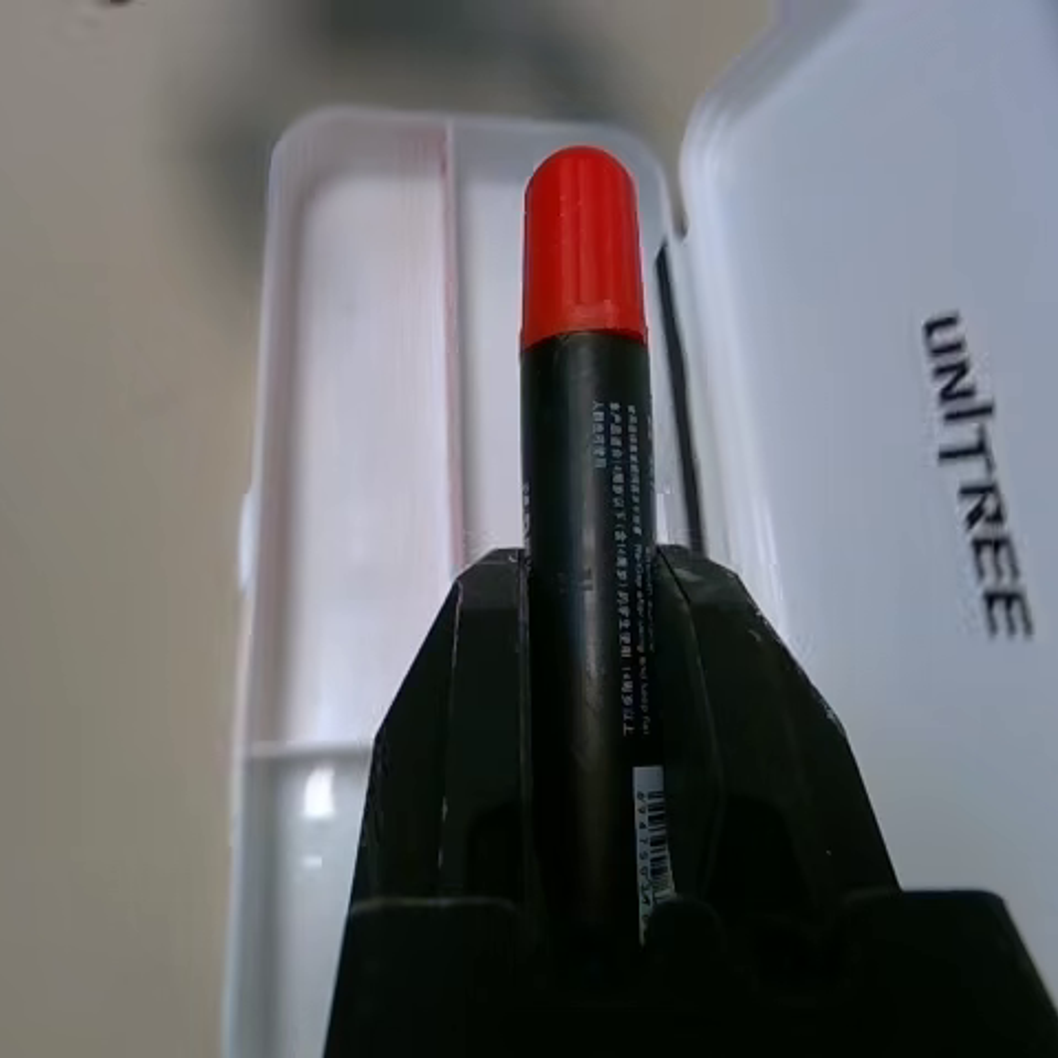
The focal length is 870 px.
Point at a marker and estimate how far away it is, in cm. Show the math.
Pixel: (585, 362)
Endpoints: (527, 551), (652, 546)
Size in pixels = sqrt((652 - 527)^2 + (551 - 546)^2) = 125 px
Physical size ≈ 1.6 cm
Depth = focal length * physical size / size in pixels = 870 * 1.6 / 125 = 11.1 cm
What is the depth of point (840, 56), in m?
0.18
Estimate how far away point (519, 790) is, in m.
0.08
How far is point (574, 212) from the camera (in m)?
0.12
